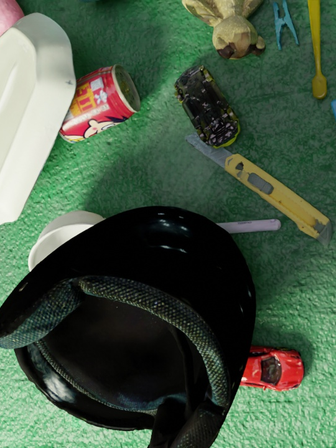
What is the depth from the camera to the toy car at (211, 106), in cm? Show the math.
Opposite edges: (184, 71), (230, 145)
Actual size across the line of sight ≈ 10.0 cm
Size in the image = √((230 − 184)² + (145 − 71)²) = 87 px
Focal length ≈ 570 px
Depth = focal length × actual size / size in the image = 570 × 10.0 / 87 = 65.5 cm
